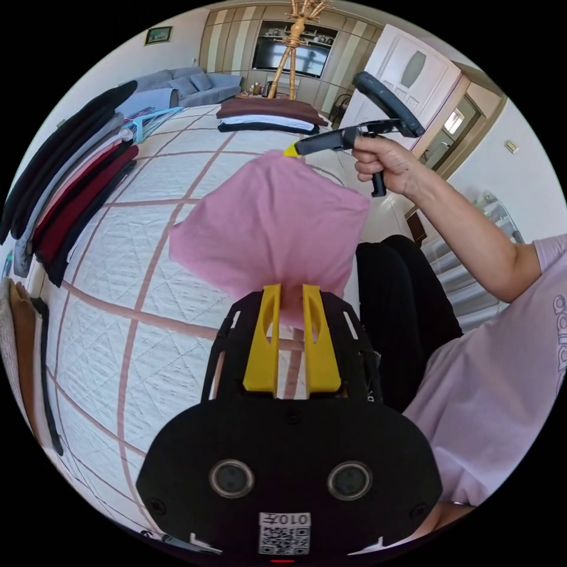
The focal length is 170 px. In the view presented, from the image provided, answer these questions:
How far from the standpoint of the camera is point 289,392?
0.500 ft

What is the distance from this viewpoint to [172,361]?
138mm

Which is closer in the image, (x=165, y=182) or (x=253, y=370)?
(x=253, y=370)

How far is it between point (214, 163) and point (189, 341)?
1.057 ft

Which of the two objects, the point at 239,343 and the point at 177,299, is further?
the point at 177,299

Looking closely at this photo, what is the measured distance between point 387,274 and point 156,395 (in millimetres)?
395

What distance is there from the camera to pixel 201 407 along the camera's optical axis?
0.047 metres

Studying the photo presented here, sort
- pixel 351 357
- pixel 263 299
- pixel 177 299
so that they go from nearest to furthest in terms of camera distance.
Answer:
pixel 351 357 → pixel 263 299 → pixel 177 299

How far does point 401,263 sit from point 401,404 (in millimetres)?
269

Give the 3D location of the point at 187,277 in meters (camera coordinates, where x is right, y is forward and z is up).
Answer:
(-0.112, 0.171, 0.015)

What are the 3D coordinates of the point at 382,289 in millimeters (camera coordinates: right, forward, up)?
(182, 279, 2)

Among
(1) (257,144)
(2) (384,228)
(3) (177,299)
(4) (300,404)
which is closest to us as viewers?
(4) (300,404)

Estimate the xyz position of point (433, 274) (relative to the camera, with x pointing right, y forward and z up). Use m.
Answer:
(0.363, 0.305, 0.039)

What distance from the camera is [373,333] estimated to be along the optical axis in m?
0.268

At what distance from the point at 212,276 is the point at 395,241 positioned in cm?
40.1

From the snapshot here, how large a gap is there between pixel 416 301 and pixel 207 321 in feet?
1.192

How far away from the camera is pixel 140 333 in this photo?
0.139m

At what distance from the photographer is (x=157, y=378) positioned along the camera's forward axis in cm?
12.8

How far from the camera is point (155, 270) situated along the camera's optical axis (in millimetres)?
166

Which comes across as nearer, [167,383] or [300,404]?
[300,404]

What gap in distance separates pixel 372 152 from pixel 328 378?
25.9 cm

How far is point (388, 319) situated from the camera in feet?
0.856

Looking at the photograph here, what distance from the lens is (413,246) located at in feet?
1.065
